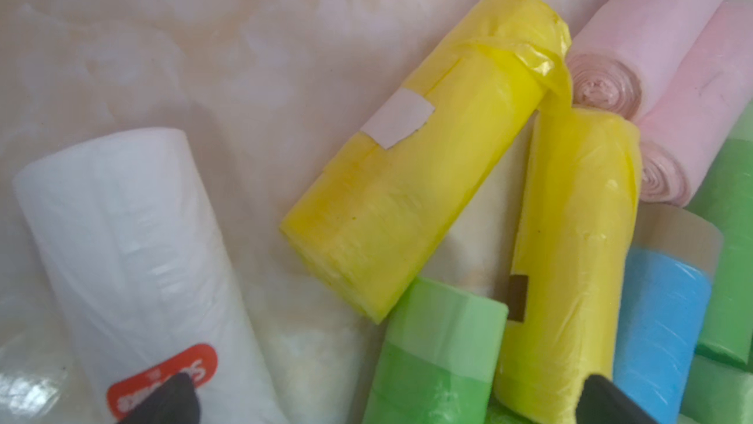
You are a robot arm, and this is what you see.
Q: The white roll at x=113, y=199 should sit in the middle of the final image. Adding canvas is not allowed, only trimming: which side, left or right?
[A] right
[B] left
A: [A] right
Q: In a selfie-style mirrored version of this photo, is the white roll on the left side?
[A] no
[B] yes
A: [A] no
